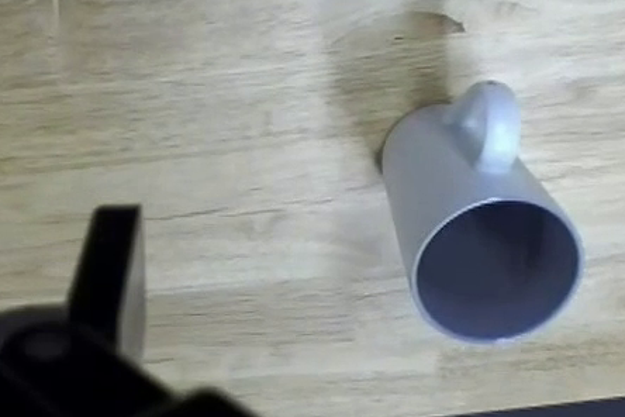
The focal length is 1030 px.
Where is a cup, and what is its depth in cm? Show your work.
Position in the image: (432, 166)
Endpoints: (424, 107), (525, 334)
Apparent span = √((525 − 424)² + (334 − 107)²) = 248 px
Real span ≈ 13.7 cm
Distance from the camera = focal length × real span ÷ apparent span = 1030 × 13.7 ÷ 248 = 56.9 cm
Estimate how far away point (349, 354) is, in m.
0.675
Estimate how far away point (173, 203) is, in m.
0.622
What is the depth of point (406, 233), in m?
0.521
